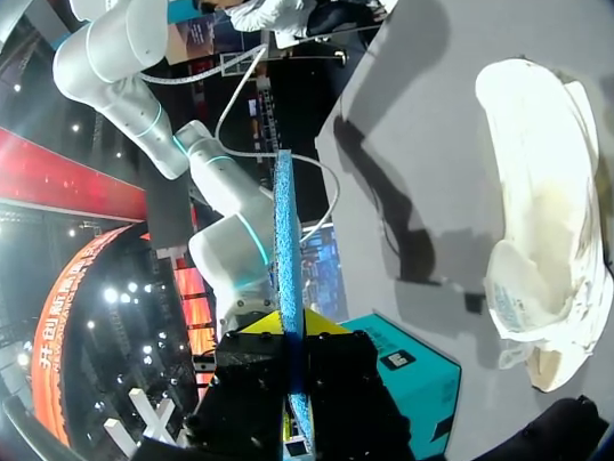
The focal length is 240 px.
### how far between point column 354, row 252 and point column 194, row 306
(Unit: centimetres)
565.5 centimetres

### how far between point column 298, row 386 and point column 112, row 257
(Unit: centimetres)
539.3 centimetres

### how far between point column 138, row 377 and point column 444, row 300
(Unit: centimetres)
593.6 centimetres

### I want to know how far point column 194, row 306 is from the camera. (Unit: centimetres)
526.2 centimetres

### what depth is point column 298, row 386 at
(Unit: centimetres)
8.4 centimetres

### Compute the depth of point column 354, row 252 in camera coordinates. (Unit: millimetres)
748 millimetres

